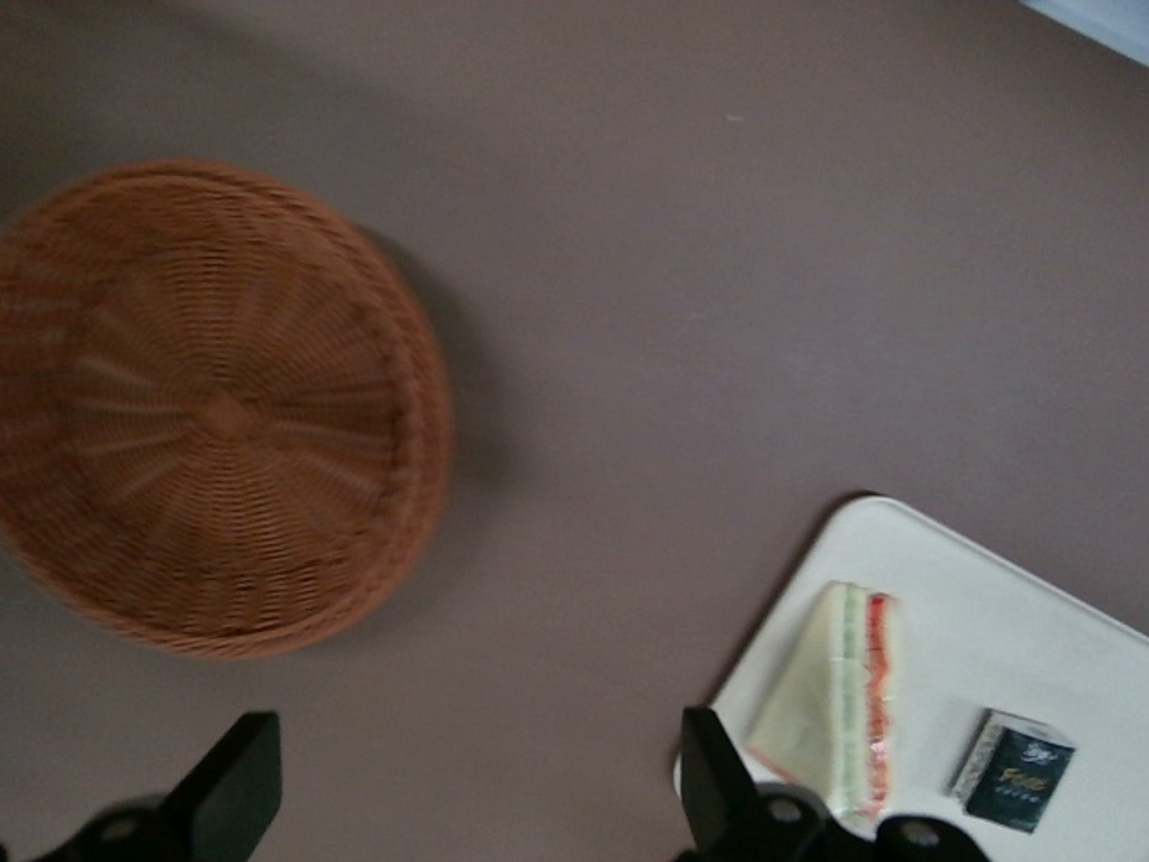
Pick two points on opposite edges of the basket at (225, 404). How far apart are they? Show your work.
Real size: about 29.1 cm
Edge pixels: (225, 166), (225, 656)
Size in pixels = 656 - 166 = 490 px
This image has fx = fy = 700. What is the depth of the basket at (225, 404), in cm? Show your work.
Depth = focal length * real size / size in pixels = 700 * 29.1 / 490 = 41.6 cm
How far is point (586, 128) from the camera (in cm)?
42.2
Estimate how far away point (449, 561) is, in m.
0.47
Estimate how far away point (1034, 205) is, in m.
0.43
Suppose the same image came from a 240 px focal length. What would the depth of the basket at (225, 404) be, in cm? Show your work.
Depth = focal length * real size / size in pixels = 240 * 29.1 / 490 = 14.3 cm
